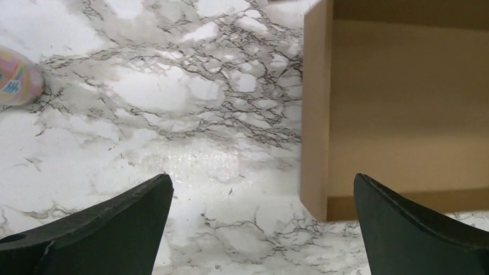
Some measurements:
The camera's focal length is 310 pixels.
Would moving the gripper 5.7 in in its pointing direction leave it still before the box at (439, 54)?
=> Yes
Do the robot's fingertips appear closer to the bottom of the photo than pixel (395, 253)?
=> No
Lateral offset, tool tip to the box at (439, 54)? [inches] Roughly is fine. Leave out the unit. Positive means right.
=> 7
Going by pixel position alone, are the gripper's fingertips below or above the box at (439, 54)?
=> Below
